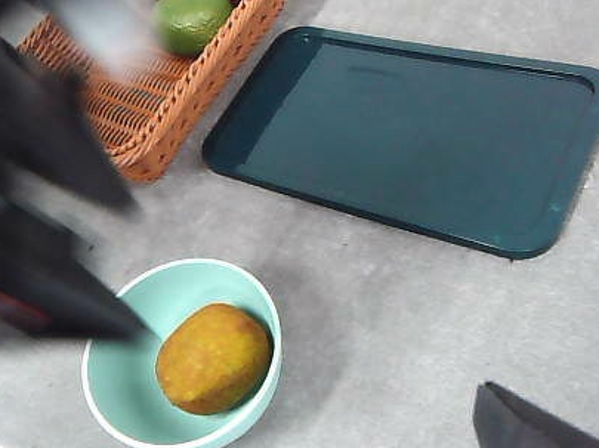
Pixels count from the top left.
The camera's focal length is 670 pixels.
Prompt: What does the plate measure lengthwise?
Response: 0.270 metres end to end.

Prompt: Of the basket and the plate, which is a longer way from the camera?
Response: The farther one is the basket.

Prompt: Estimate the distance that separates the desk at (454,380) and the basket at (164,56).
Response: That's roughly 0.385 metres.

